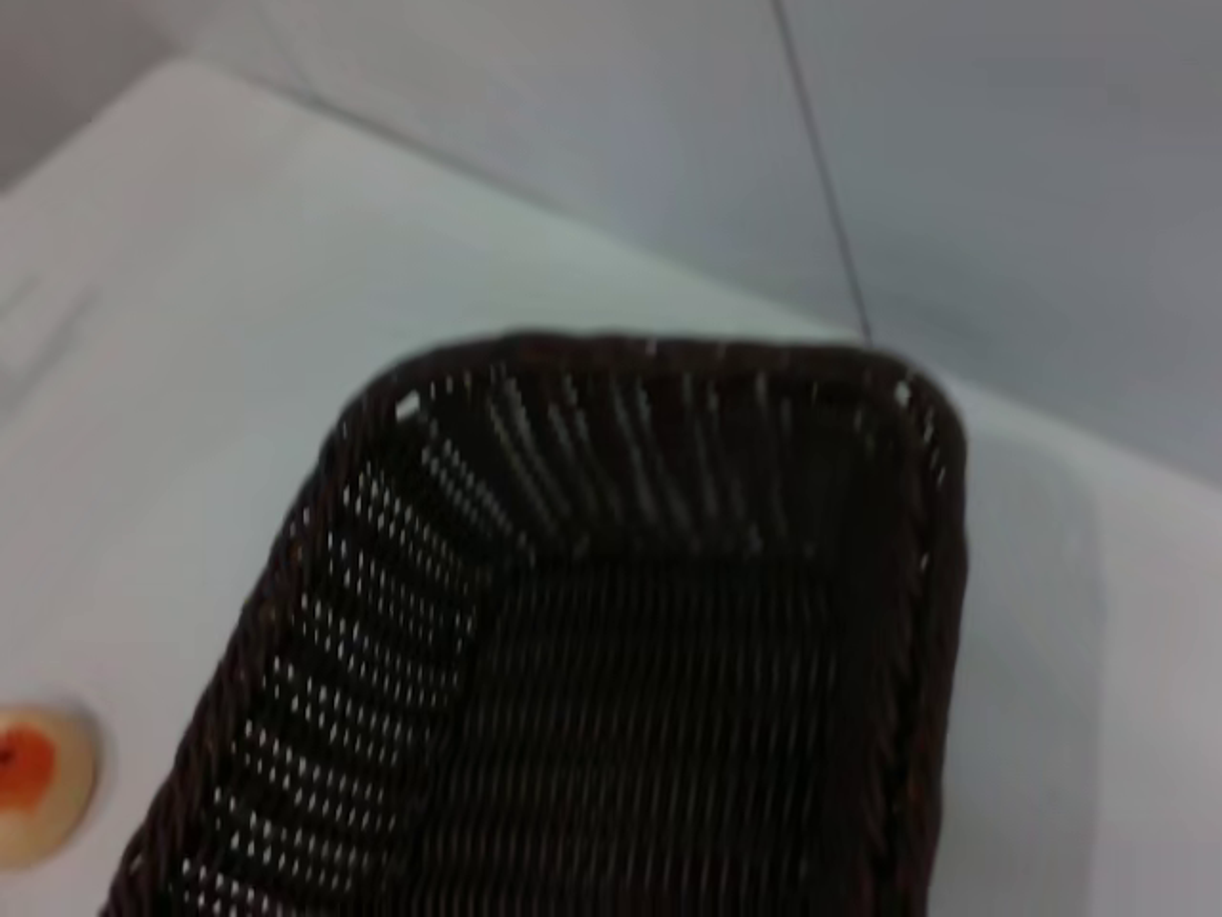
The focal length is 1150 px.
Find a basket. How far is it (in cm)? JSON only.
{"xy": [596, 639], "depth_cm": 41.1}
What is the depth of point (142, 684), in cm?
47.8
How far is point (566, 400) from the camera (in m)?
0.384
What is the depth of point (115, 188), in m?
0.718
